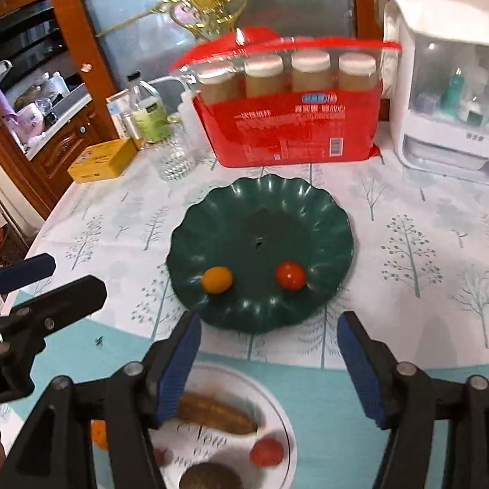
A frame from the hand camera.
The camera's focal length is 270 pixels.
Q1. Centered and lined up on top of the small red tomato located at (290,277), would the dark green scalloped plate located at (251,225) extend past both ends of it?
1: yes
2: no
A1. 1

Q2. If a lid made to fit the small red tomato located at (290,277) were put over the dark green scalloped plate located at (251,225), would it be too small?
1: yes
2: no
A2. 1

Q3. To set a sponge in the same half of the image as the yellow box located at (105,160), should the robot put it in the left or right half?
1: right
2: left
A3. 2

